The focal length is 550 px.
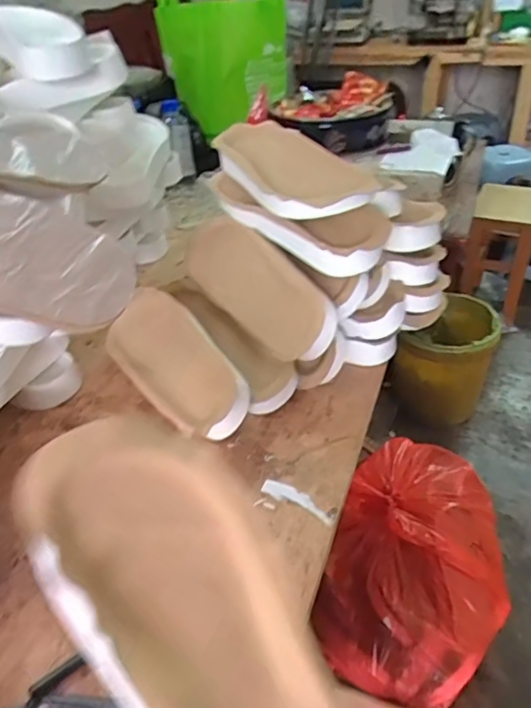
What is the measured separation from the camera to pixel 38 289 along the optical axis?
39.8 centimetres

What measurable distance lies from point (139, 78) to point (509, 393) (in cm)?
130.2

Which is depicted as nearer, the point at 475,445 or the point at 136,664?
the point at 136,664

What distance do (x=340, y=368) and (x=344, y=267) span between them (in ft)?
0.481

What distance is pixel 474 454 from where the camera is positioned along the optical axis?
4.726 ft

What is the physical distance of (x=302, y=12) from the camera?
208.2 centimetres

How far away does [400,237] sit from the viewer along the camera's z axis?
60.5cm

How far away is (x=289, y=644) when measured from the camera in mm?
280

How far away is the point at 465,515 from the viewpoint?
1.011 meters

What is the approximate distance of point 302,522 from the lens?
471mm

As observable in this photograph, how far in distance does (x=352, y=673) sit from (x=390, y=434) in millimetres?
649

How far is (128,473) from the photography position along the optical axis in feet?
0.885

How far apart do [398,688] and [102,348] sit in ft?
2.482

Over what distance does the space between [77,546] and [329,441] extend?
0.333 metres

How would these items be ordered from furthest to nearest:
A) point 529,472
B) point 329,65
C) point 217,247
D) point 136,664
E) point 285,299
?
1. point 329,65
2. point 529,472
3. point 217,247
4. point 285,299
5. point 136,664

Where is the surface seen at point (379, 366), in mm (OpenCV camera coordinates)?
(133, 15, 635)

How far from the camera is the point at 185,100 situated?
1.232 meters

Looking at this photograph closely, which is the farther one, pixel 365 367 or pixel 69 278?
pixel 365 367

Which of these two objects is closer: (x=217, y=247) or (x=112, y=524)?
(x=112, y=524)

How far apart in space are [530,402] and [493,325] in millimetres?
321

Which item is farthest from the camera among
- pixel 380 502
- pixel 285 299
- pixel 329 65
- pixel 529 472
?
pixel 329 65

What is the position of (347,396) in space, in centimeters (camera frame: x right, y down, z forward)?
(9.0, 4.6, 59.6)

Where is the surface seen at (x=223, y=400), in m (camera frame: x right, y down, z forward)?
(-0.041, 0.045, 0.529)
